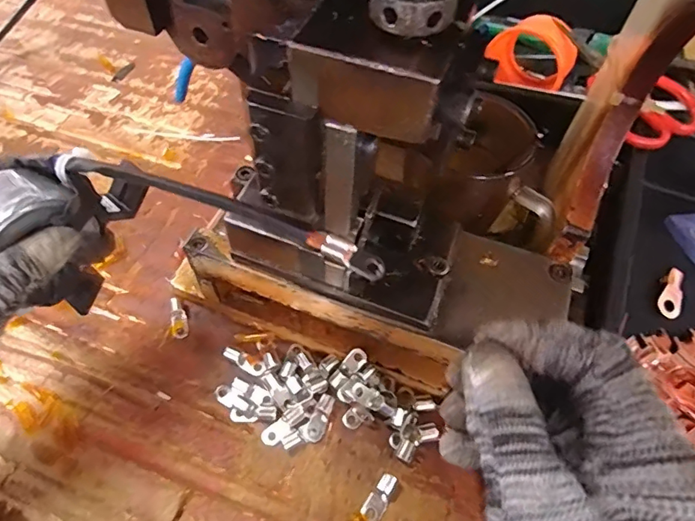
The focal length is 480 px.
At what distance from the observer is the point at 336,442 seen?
0.330 m

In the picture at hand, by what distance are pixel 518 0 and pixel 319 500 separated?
56.5 centimetres

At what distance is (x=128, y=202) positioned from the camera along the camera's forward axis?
284 mm

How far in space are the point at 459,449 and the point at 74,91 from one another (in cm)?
54.8

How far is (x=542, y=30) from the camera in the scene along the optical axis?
0.483m

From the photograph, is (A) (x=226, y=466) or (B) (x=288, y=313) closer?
(A) (x=226, y=466)

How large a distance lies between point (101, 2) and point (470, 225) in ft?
1.939

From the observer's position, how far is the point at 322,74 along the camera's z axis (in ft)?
0.562

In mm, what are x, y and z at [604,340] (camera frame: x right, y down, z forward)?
(84, 26, 165)

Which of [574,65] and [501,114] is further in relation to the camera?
[574,65]

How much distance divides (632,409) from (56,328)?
38.3 cm

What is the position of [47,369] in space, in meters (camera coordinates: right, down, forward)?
(-0.226, 0.082, 0.347)

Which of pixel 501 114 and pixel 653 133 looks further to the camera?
pixel 653 133

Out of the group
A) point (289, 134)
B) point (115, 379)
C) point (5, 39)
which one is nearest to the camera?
point (289, 134)

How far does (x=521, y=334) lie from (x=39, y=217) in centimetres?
22.8

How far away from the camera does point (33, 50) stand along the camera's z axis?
564 mm

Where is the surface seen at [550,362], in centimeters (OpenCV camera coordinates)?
(7.0, 3.5, 17.2)

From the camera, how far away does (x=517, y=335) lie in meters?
0.176

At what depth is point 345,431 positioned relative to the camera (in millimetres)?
334

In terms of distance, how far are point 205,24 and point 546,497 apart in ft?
0.778

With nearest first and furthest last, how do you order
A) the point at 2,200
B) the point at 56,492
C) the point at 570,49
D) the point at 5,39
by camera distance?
1. the point at 2,200
2. the point at 56,492
3. the point at 570,49
4. the point at 5,39

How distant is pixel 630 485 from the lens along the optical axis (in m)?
0.145

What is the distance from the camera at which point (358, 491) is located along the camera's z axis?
1.029 ft
